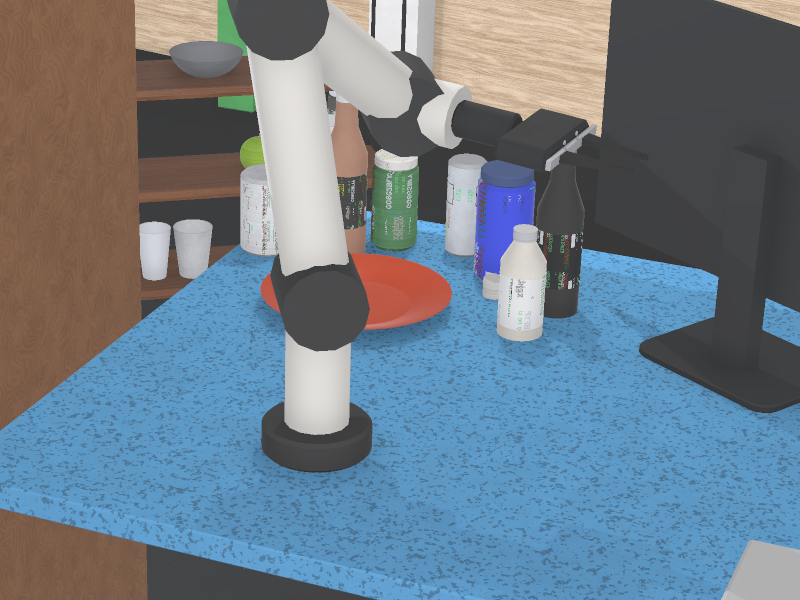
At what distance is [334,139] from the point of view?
8.850 feet

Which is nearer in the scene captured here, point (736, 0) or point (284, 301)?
point (284, 301)

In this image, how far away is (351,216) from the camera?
8.948ft

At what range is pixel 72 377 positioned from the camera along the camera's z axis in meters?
2.384

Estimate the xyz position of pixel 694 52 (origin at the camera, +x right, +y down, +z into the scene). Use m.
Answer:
(0.351, -0.295, 2.409)

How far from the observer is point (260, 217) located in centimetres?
271.3

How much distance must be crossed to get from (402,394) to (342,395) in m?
0.191

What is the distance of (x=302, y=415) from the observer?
2190 mm

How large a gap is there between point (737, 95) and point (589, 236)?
2.729 metres

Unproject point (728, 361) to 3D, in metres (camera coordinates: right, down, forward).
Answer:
(0.398, 0.074, 2.447)

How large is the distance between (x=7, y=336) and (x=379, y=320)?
1.823 feet

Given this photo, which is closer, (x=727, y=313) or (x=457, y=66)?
(x=727, y=313)

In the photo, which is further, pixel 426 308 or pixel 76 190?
pixel 76 190

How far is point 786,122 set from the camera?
2321 millimetres

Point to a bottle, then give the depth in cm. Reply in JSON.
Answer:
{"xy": [522, 287], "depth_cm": 248.7}

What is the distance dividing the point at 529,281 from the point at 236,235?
260.9 cm

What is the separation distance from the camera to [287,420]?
2212mm

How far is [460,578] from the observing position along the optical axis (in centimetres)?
200.1
